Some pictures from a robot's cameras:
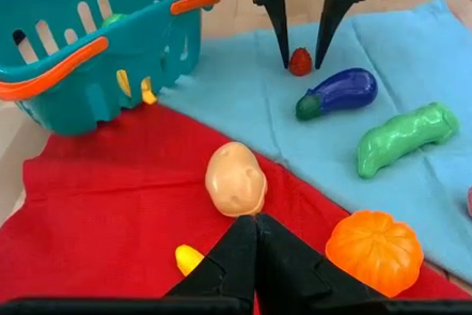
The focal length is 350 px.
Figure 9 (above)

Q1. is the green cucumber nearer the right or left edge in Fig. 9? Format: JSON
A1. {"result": "right"}

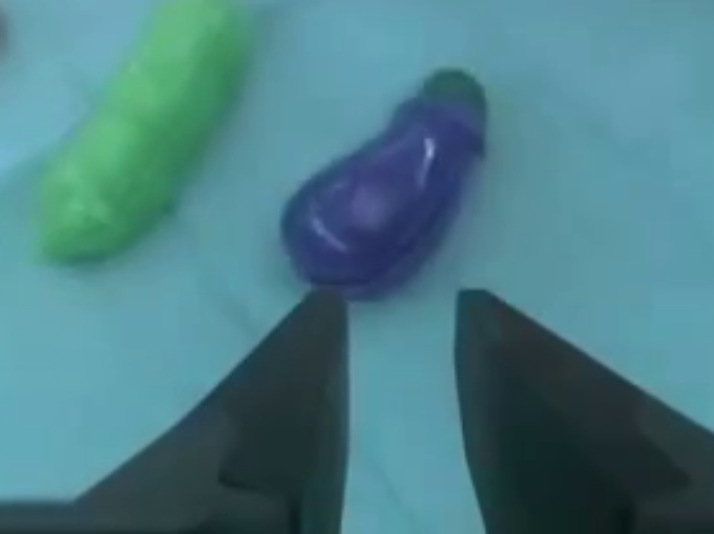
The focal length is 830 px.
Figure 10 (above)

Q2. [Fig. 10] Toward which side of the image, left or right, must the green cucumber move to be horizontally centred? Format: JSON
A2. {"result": "right"}

